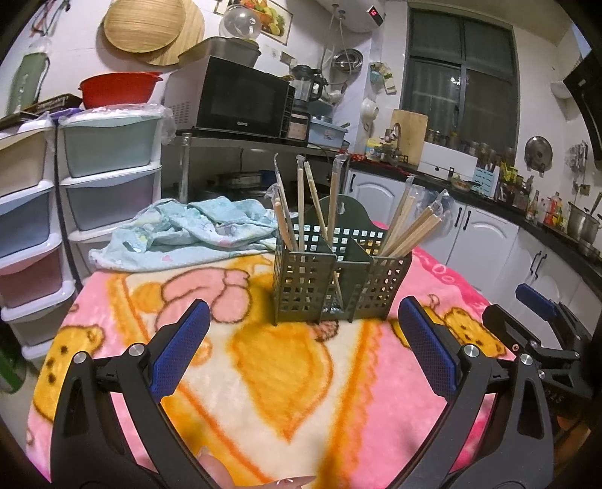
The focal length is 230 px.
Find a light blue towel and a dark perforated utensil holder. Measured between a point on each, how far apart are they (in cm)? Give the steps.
Light blue towel: pixel (168, 235), depth ≈ 38.0 cm
Dark perforated utensil holder: pixel (368, 279), depth ≈ 29.1 cm
Offset in the image plane ≈ 33.9 cm
Depth offset = 38.0 − 29.1 = 8.9 cm
Straight-line distance = √(offset in the image plane² + depth offset²) = √(33.9² + 8.9²) = 35.0 cm
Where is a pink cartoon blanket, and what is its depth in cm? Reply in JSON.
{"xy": [335, 401], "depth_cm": 19.2}
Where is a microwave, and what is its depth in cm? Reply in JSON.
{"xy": [218, 96], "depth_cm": 61.9}
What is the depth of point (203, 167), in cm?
105.1
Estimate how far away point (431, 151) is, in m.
1.64
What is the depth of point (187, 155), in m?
0.60
